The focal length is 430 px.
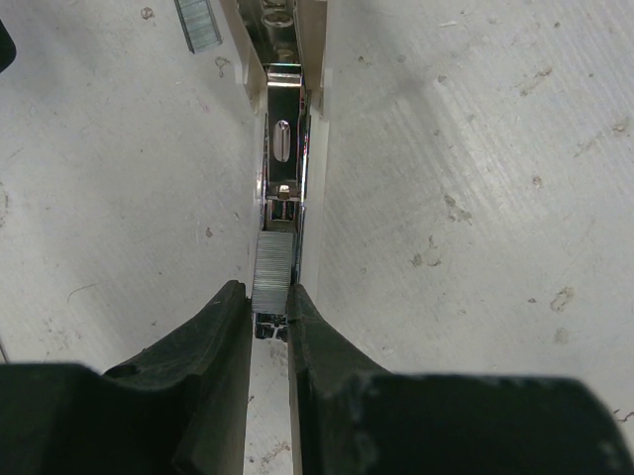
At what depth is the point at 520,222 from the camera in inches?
7.26

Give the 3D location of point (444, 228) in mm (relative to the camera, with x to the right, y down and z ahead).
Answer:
(53, -4, 185)

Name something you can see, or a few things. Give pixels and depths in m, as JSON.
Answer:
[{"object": "stapler", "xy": [195, 23], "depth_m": 0.172}]

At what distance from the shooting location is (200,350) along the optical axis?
8.4 centimetres

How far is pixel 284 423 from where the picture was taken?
7.96 inches

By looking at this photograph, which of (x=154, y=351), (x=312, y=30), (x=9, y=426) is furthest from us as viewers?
(x=312, y=30)

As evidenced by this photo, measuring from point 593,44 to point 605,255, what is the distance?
84mm

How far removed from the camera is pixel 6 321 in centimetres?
19.6

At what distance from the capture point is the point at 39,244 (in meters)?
0.189

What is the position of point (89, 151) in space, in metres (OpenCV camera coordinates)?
(-0.101, -0.038, 0.182)

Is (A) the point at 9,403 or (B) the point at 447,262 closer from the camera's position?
(A) the point at 9,403

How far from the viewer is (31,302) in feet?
0.637

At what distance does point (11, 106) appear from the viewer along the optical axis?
0.179 metres

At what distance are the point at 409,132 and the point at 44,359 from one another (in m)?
0.202

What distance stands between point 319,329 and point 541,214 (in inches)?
5.06

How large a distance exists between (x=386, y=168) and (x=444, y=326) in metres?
0.073

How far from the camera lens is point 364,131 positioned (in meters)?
0.179
